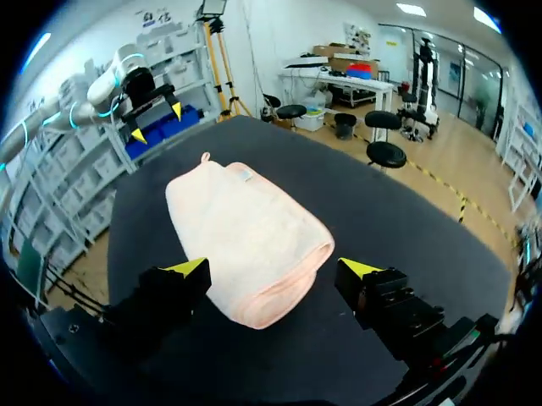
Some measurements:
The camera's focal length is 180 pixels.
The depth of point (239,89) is 75.7 inches.
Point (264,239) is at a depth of 10.4 inches.
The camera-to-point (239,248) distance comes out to 10.1 inches.
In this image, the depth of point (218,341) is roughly 7.2 inches.
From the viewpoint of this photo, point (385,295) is 2.2 inches away.
